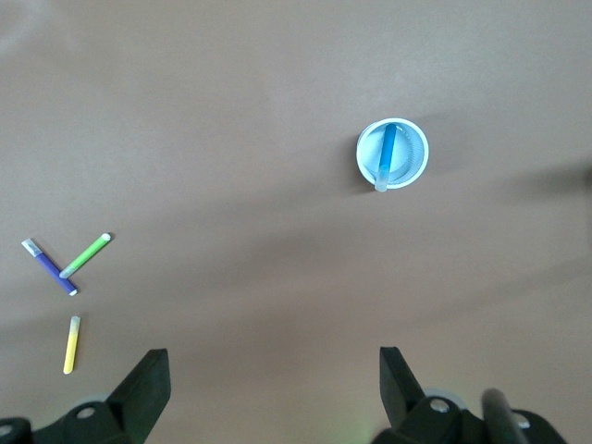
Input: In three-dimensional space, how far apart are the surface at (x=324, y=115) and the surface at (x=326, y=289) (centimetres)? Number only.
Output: 28.8
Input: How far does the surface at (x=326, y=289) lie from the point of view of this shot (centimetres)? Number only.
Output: 61.9
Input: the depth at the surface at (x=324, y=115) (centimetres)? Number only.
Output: 54.8
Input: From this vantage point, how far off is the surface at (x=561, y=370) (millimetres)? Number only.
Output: 607
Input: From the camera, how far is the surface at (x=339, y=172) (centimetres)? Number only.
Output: 56.7
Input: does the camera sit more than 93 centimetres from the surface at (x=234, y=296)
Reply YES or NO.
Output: NO.
